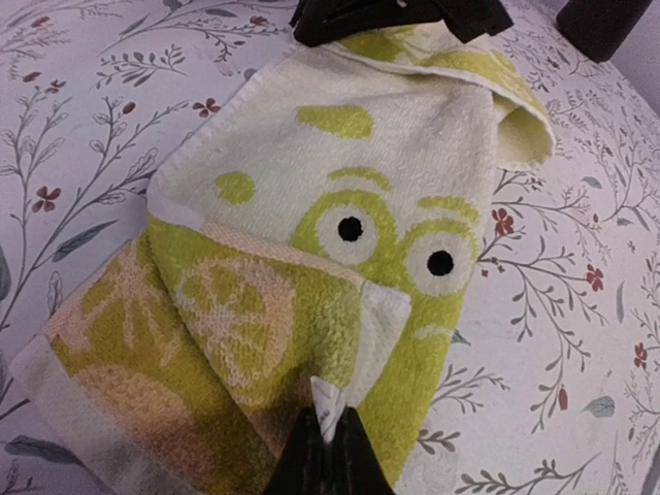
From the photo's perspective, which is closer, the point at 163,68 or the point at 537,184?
the point at 163,68

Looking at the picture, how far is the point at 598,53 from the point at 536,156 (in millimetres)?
350

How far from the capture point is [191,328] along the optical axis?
97mm

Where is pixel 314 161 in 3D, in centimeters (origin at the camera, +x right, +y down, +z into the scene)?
(-0.5, -3.2, 13.6)

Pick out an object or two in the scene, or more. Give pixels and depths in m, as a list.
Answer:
- towel (340, 237): 0.125 m

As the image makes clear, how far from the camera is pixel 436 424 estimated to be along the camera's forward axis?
111 millimetres

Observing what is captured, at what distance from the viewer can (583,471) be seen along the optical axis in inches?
4.37

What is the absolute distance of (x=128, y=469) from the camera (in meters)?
0.082

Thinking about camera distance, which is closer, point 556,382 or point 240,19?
point 556,382

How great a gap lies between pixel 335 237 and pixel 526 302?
0.095m

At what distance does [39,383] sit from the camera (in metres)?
0.084

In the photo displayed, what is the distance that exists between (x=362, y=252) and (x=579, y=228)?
0.149 meters

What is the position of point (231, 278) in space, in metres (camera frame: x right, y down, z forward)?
(-0.029, 0.011, 0.103)

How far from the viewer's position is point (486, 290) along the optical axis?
0.140 metres

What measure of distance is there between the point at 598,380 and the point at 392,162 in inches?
6.02

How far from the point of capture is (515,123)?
0.180 m

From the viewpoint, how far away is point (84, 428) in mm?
83

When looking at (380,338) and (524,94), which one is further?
(524,94)
